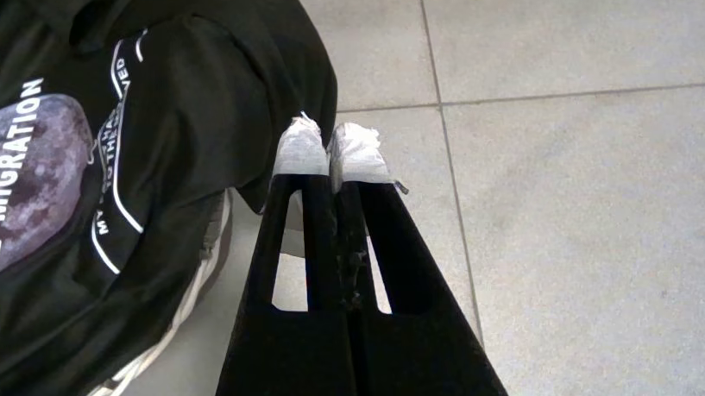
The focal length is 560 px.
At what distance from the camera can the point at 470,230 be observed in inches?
26.46

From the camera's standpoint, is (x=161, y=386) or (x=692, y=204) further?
(x=692, y=204)

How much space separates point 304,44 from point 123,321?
17.8cm

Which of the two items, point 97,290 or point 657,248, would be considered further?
point 657,248

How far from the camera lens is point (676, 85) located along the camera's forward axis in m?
0.741

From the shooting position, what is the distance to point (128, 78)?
284 millimetres

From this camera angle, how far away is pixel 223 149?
244mm

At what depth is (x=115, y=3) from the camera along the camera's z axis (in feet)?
1.033

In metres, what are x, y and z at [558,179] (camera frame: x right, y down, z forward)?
(0.242, -0.023, 0.697)

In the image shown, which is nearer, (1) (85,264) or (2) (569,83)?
(1) (85,264)

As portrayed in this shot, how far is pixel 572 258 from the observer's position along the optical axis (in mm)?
676

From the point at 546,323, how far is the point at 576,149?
0.212 m

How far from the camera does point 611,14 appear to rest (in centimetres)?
75.9

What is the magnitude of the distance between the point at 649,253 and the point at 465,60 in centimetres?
30.8

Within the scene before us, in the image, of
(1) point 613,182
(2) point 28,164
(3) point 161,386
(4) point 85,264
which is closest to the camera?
(4) point 85,264

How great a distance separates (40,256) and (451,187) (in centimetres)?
48.8

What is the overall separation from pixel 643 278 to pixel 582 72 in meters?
0.258

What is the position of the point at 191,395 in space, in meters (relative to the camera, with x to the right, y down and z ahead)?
(-0.179, 0.219, 0.614)

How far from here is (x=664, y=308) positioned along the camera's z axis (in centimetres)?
67.2

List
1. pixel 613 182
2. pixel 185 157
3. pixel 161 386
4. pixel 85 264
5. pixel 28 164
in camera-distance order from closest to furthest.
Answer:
pixel 185 157 → pixel 85 264 → pixel 28 164 → pixel 161 386 → pixel 613 182

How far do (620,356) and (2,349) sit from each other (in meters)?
0.608

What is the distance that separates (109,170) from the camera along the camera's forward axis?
10.45 inches

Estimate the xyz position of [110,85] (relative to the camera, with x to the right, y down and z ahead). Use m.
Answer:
(-0.139, -0.064, 0.301)
